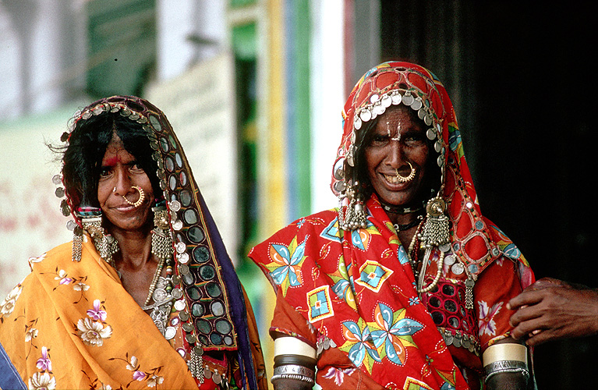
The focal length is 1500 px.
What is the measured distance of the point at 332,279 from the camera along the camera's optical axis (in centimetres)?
638

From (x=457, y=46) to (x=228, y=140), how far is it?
1871 millimetres

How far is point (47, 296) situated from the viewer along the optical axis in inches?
249

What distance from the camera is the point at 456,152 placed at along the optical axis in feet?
22.4

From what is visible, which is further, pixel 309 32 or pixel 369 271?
pixel 309 32

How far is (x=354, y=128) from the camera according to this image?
6.57 m

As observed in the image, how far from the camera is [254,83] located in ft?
36.2

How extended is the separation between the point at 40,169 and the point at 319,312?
559 cm

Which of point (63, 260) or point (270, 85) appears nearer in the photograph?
point (63, 260)

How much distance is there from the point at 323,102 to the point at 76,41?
7.03 ft

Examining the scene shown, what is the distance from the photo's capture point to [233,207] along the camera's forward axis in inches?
435

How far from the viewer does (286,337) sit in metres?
6.18

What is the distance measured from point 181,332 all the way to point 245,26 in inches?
196

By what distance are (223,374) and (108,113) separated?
4.09 ft

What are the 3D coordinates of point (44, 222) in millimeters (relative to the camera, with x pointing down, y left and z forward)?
(208, 1919, 11312)

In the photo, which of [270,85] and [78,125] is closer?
[78,125]

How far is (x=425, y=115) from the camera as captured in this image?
643 cm

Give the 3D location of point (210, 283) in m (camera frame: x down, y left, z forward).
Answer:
(0.38, 0.39, 6.52)

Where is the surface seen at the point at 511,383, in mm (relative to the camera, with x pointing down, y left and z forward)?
(752, -847, 6004)

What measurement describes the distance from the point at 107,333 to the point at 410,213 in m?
1.49

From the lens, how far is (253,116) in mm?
11031
